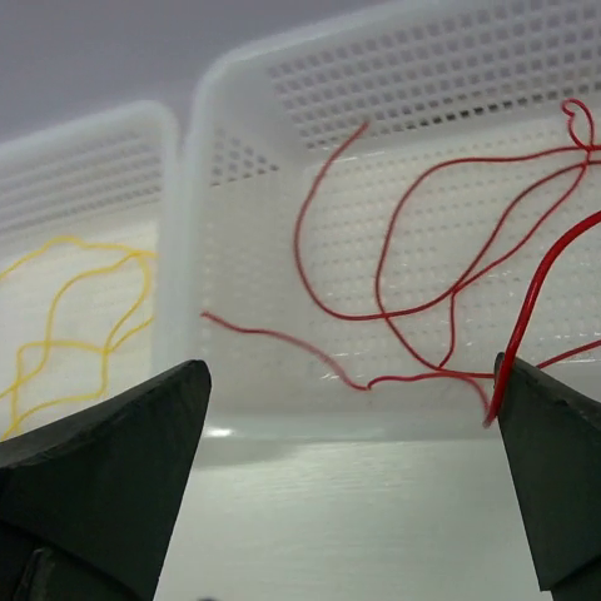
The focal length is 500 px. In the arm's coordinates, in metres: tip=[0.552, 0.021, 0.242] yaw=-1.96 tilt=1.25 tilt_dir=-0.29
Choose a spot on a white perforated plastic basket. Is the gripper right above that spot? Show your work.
White perforated plastic basket: at (452, 80)
Spot straight below the gripper: (455, 434)
Error right in the image ≈ 0.028 m
Error up in the image ≈ 0.230 m
Image right, in the arm's axes = (cos(yaw), sin(yaw)) = (cos(-1.96), sin(-1.96)) = (-0.379, -0.925)
Image up, in the arm's axes = (-sin(yaw), cos(yaw)) = (0.925, -0.379)
Move = error right × image right + error up × image up = 0.028 × (-0.379, -0.925) + 0.230 × (0.925, -0.379) = (0.202, -0.113) m
New position = tip + move = (0.552, 0.021) + (0.202, -0.113) = (0.754, -0.092) m
Length of the move = √(0.202² + (-0.113)²) = 0.231 m
Lined up (within 0.02 m)? 0.231 ≥ 0.02, so no
